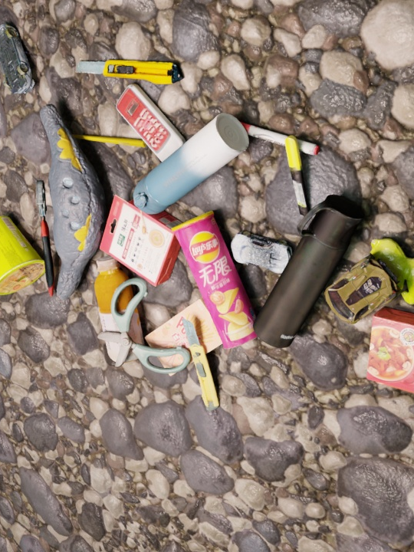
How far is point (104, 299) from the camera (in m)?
1.216
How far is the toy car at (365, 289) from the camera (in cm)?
98.8
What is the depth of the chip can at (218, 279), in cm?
111.3
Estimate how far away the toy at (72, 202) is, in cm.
121.7
